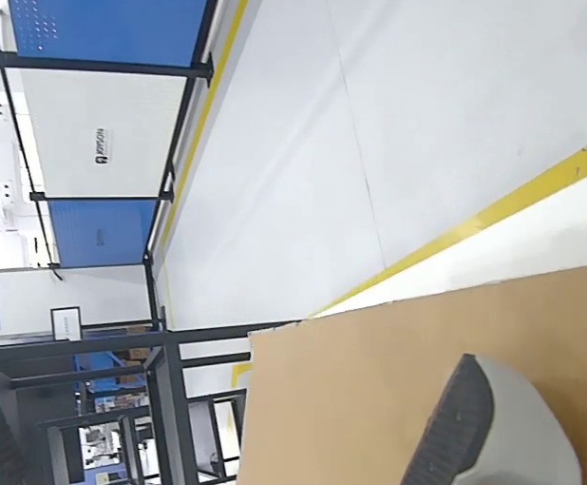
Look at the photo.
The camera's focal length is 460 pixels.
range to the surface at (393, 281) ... 39 cm
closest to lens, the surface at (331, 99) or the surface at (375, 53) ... the surface at (375, 53)
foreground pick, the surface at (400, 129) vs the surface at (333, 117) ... the surface at (400, 129)
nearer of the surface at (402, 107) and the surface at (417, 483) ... the surface at (417, 483)
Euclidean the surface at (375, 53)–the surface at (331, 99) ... 28 cm
